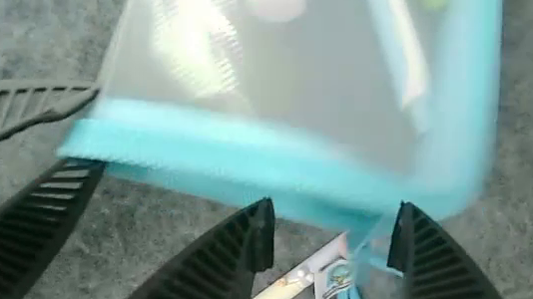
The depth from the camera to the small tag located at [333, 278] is 250mm.
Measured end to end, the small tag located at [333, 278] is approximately 24mm.
